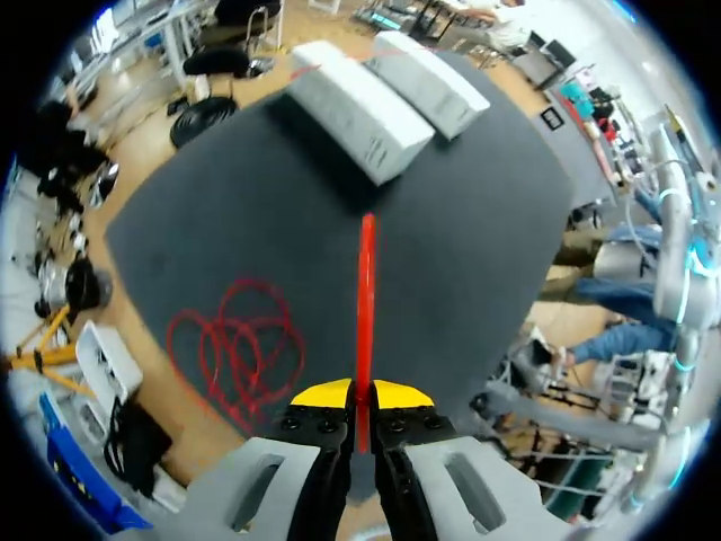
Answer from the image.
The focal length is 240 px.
| measured depth of the surface at x=239, y=213 | 29.7 centimetres |
| distance between the surface at x=225, y=345 and the surface at x=549, y=250 | 71.2 centimetres |
| depth reading for the surface at x=174, y=330 | 25.3 centimetres |
| distance camera to the surface at x=549, y=250 | 48.1 centimetres |
| the surface at x=174, y=330–the surface at x=329, y=300 distance | 23.8 centimetres |
| camera-to-surface at x=516, y=287 distance | 42.6 centimetres |
| the surface at x=526, y=316 to the surface at x=516, y=287 straight line | 7.1 centimetres |
| farthest of the surface at x=526, y=316 and the surface at x=225, y=345 | The surface at x=526, y=316 |
